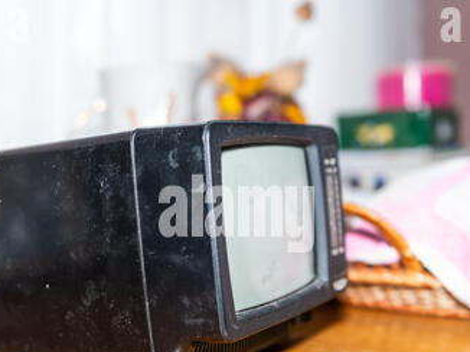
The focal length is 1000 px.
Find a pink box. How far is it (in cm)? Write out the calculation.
Location: (415, 87)
Edge pixels: (377, 93), (453, 81)
Apparent size = √((453 - 377)² + (93 - 81)²) = 77 px
Real size ≈ 8.8 cm
Distance = focal length × real size / apparent size = 1000 × 8.8 / 77 = 114.3 cm
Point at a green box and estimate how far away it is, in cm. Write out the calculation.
Location: (401, 129)
Edge pixels: (340, 132), (459, 127)
Apparent size = √((459 - 340)² + (132 - 127)²) = 119 px
Real size ≈ 12.4 cm
Distance = focal length × real size / apparent size = 1000 × 12.4 / 119 = 104.2 cm
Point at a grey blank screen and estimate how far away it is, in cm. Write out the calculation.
Location: (268, 247)
Edge pixels: (265, 146), (268, 302)
Apparent size = √((268 - 265)² + (302 - 146)²) = 156 px
Real size ≈ 9.2 cm
Distance = focal length × real size / apparent size = 1000 × 9.2 / 156 = 59.0 cm
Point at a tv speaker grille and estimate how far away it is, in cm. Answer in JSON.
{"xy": [232, 351], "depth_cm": 57.8}
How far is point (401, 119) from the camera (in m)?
1.03
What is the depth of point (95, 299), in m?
0.55
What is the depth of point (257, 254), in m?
0.58
